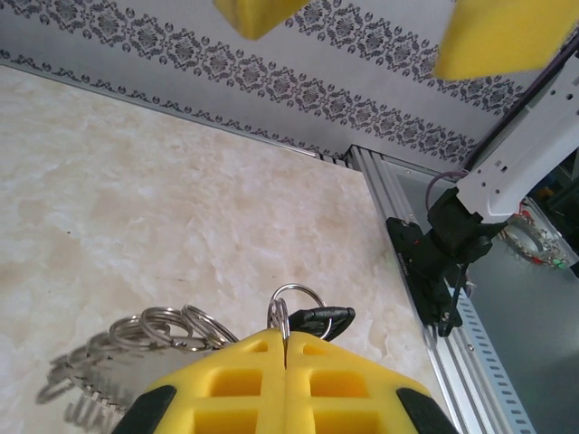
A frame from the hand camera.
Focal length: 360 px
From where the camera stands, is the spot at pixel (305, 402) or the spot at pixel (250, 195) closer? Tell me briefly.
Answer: Looks like the spot at pixel (305, 402).
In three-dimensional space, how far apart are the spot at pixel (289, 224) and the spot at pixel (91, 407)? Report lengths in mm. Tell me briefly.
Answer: roughly 322 millimeters
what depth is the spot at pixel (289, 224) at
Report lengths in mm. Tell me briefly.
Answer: Approximately 520 millimeters.
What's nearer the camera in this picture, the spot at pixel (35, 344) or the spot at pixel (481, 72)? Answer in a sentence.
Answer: The spot at pixel (481, 72) is in front.
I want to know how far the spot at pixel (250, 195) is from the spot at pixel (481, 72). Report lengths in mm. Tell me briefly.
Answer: approx 461 millimeters
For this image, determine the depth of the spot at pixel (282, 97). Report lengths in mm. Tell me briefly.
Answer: 675 millimeters, roughly.
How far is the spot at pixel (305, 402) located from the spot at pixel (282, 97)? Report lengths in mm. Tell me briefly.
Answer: Looks like 669 millimeters.
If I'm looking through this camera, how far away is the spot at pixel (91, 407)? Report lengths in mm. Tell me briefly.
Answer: Maybe 282 millimeters.
